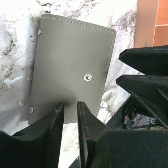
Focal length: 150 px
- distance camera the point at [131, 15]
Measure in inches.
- About 12.5 inches from the camera.
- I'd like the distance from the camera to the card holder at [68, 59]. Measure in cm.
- Approximately 13.9 centimetres.
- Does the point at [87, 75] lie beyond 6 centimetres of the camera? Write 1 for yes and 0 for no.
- 1
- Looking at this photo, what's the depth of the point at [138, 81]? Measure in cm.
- About 13.9 centimetres from the camera.
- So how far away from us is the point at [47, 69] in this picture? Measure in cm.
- That's 13.5 centimetres.
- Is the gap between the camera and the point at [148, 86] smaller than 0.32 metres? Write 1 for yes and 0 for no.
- 1
